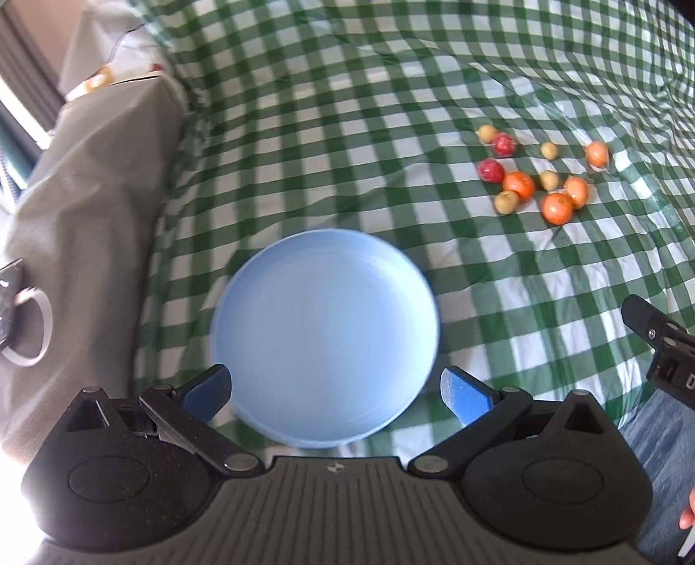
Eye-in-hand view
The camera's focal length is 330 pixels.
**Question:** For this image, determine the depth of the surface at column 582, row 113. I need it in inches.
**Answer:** It's roughly 14.1 in from the lens.

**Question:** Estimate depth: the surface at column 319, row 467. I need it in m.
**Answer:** The camera is 0.059 m from the surface at column 319, row 467.

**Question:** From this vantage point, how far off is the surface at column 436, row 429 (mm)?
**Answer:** The surface at column 436, row 429 sits about 246 mm away.

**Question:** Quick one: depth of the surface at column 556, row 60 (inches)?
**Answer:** Approximately 16.1 in.

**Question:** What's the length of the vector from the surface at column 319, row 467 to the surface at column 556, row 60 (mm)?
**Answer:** Around 748 mm, point to point.

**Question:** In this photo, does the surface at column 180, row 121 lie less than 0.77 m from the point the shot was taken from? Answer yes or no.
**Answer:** yes

